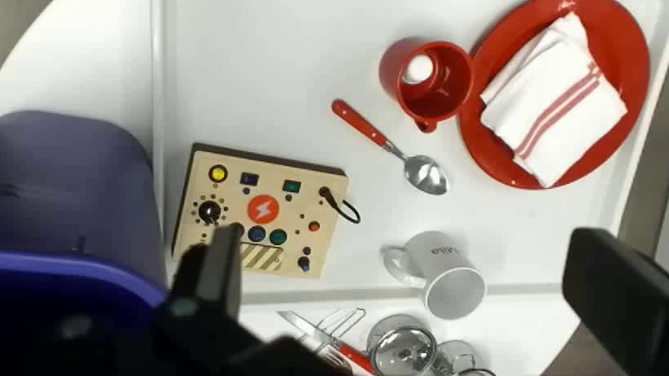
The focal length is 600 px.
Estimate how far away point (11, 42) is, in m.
1.409
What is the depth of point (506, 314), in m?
0.913
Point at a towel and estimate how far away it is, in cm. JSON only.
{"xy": [557, 107], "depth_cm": 73.9}
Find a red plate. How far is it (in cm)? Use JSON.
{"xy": [618, 46], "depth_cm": 75.0}
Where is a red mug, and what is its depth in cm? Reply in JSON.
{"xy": [430, 98], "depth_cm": 72.1}
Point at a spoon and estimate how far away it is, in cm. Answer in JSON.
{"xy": [422, 172], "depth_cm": 77.7}
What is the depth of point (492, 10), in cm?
72.4
